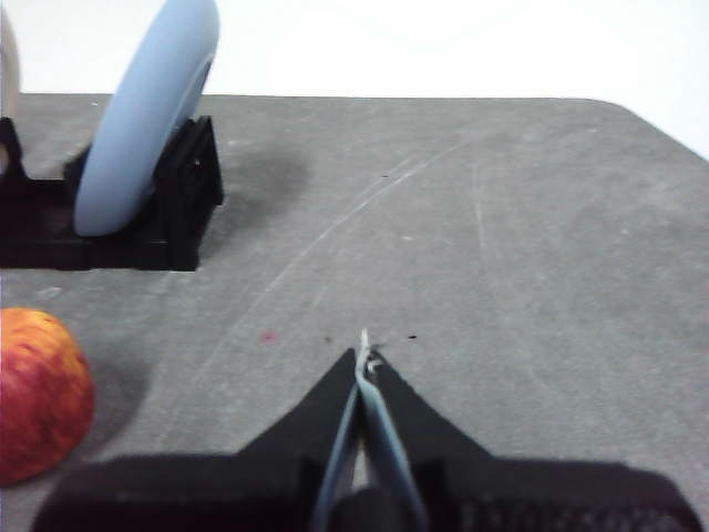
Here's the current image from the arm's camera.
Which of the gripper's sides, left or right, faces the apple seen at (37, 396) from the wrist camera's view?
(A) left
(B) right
A
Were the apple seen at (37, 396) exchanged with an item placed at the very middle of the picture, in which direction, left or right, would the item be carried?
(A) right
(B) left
B
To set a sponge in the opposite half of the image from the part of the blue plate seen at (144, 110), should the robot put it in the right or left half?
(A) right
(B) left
A
